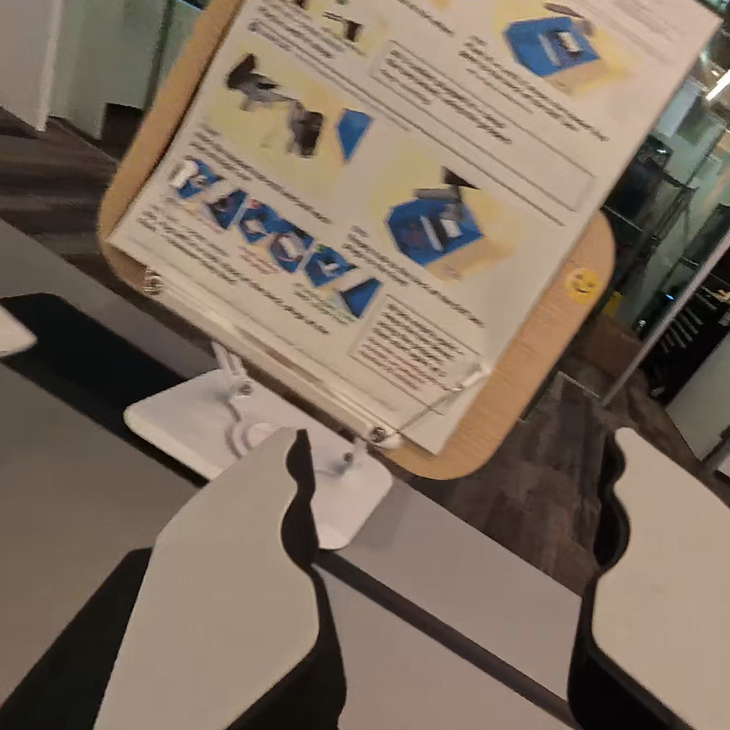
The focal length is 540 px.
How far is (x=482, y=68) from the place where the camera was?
1.351 feet

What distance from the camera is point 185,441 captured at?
1.681ft

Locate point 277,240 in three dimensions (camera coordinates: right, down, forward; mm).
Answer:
(-56, -84, 433)

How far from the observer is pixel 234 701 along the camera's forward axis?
64 mm

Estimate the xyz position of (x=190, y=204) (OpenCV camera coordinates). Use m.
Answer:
(-0.118, -0.108, 0.449)

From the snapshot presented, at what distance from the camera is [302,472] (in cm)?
11.7

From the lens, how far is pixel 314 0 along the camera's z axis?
436 millimetres

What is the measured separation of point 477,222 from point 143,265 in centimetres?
24.6

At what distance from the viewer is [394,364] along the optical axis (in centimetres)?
40.7

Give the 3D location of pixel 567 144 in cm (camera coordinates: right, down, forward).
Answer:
(14.7, -15.1, 39.3)

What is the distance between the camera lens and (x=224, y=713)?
62mm

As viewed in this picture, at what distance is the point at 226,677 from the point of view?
0.07 m

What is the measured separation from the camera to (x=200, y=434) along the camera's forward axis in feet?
1.74
